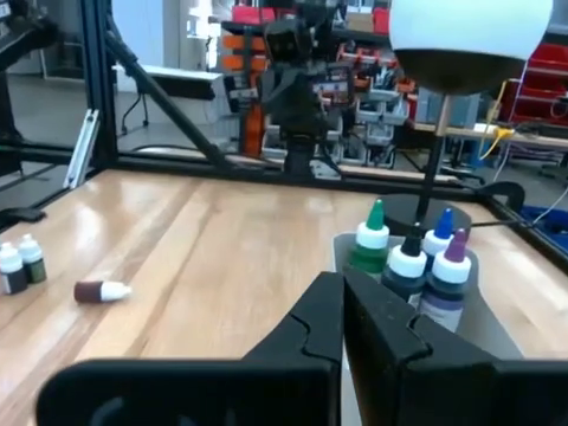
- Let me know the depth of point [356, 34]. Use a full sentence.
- The range from the camera to point [356, 34] is 2.06 m.
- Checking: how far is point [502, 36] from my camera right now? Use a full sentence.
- Point [502, 36] sits 0.43 m from the camera.
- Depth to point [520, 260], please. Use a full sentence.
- Point [520, 260] is at a depth of 0.52 m.
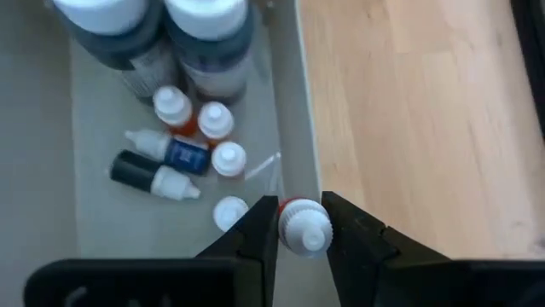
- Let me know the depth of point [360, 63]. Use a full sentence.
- The range from the camera to point [360, 63] is 0.20 m.
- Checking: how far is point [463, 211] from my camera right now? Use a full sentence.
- Point [463, 211] sits 0.20 m from the camera.
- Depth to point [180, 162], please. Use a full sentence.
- Point [180, 162] is at a depth of 0.16 m.
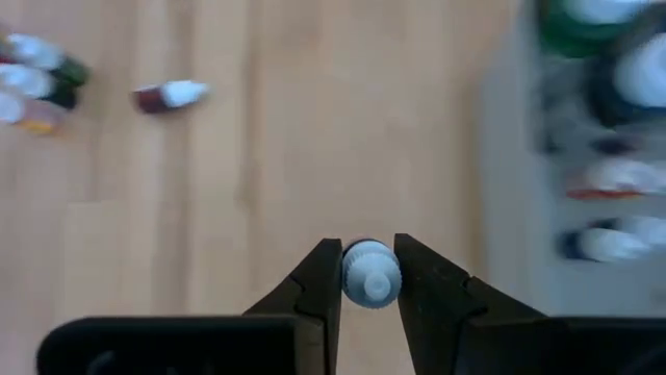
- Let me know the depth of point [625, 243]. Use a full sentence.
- The range from the camera to point [625, 243] is 0.18 m.
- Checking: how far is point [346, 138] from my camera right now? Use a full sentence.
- Point [346, 138] sits 0.24 m from the camera.
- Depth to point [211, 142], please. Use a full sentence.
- Point [211, 142] is at a depth of 0.24 m.
